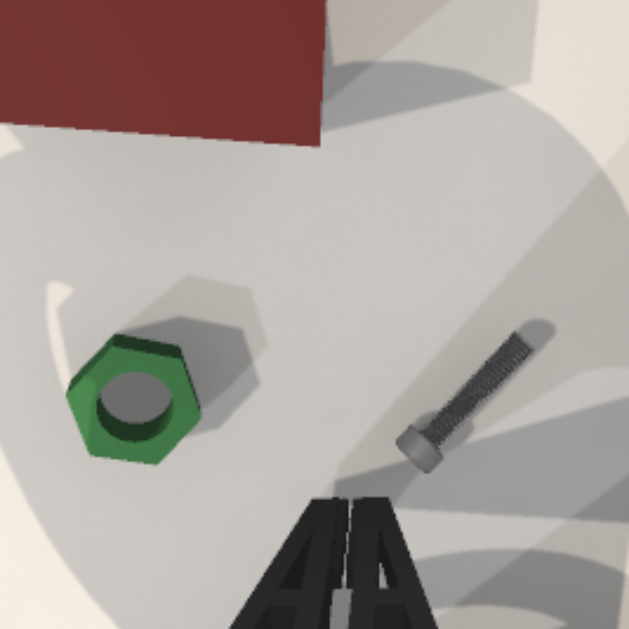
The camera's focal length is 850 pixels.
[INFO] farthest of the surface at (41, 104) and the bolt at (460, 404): the bolt at (460, 404)
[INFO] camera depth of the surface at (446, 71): 13 cm
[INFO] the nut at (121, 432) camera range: 13 cm
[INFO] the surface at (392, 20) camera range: 13 cm
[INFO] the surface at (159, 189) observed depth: 13 cm
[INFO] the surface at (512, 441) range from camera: 14 cm
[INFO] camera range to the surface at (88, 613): 14 cm
